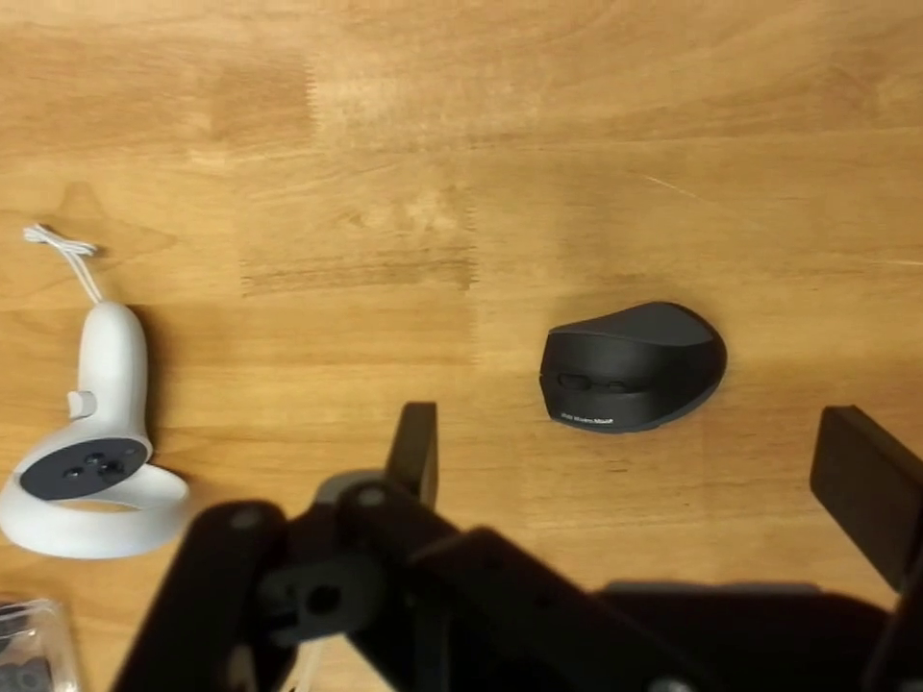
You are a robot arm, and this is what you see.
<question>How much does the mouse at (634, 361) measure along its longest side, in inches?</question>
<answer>4.0</answer>
